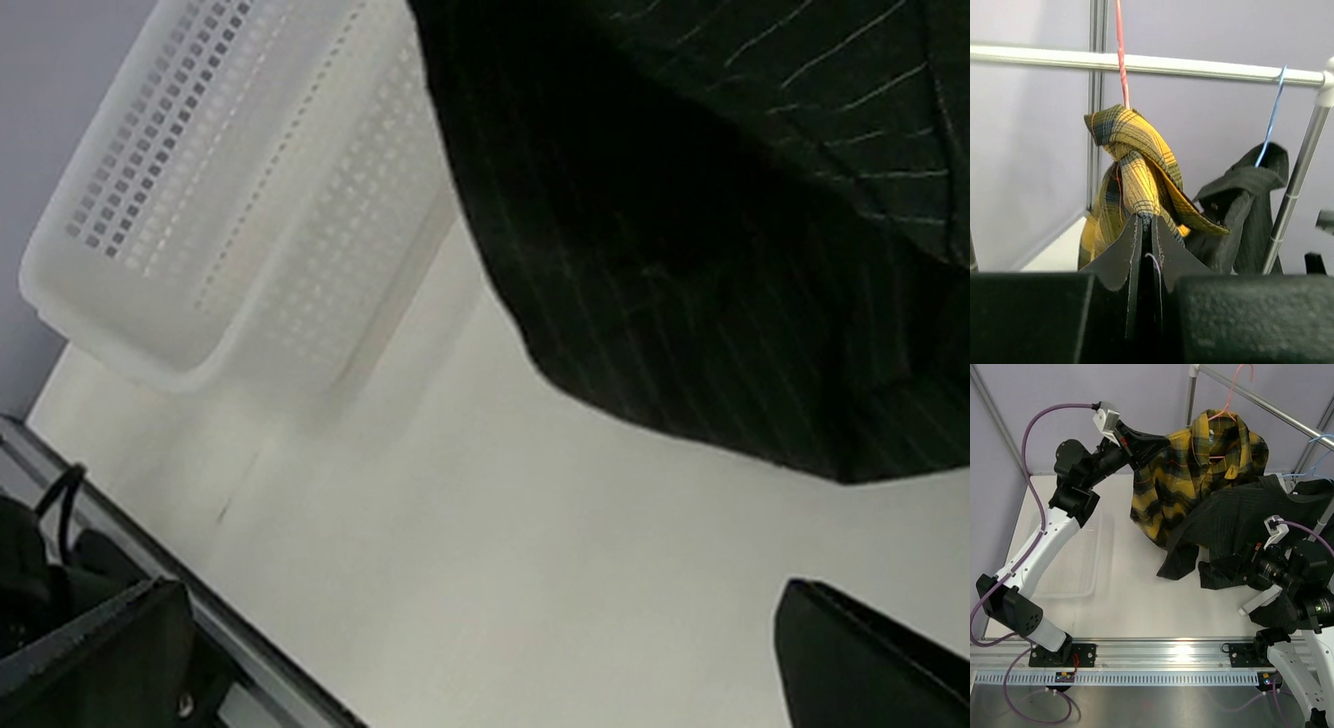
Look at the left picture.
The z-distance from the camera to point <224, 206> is 76.2cm.
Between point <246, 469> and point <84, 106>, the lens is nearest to point <246, 469>.
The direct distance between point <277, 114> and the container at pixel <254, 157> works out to 3.5cm.
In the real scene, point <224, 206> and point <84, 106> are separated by 17.9cm, point to point.
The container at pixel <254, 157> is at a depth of 76.5cm.
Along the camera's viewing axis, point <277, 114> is 76.9cm out.
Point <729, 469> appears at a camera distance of 44.9cm.
